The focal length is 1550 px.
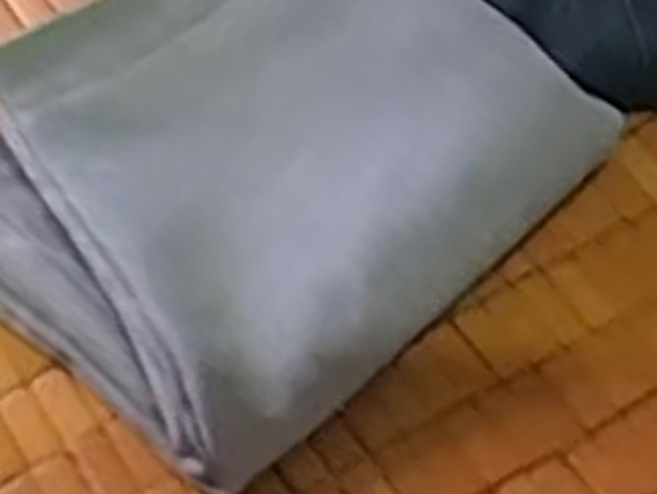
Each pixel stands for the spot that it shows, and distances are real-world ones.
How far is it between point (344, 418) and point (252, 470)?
0.049 meters

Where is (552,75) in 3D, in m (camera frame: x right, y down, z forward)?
(0.094, -0.072, 0.647)

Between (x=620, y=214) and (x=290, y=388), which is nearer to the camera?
(x=290, y=388)

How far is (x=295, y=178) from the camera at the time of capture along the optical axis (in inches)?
24.63

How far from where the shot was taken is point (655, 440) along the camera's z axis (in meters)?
0.602

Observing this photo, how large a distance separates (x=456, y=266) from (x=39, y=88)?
0.184 metres

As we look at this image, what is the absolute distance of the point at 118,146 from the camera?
2.071 ft

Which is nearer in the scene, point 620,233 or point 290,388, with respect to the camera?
point 290,388

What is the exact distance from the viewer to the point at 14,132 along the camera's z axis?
63.2cm

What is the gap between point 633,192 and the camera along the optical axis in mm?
679

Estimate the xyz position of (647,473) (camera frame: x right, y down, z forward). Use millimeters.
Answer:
(123, 87, 594)

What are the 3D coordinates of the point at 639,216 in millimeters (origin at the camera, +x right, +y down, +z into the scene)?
(136, -13, 673)

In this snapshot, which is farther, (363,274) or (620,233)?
(620,233)

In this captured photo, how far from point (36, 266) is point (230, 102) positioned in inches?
4.06

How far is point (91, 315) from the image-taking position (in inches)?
23.85

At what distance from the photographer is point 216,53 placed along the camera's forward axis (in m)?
0.650

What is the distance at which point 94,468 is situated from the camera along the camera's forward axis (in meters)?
0.614

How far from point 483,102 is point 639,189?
9.2cm

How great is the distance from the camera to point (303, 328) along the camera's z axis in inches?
23.26

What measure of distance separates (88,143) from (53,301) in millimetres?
66

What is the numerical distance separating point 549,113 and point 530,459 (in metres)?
0.145
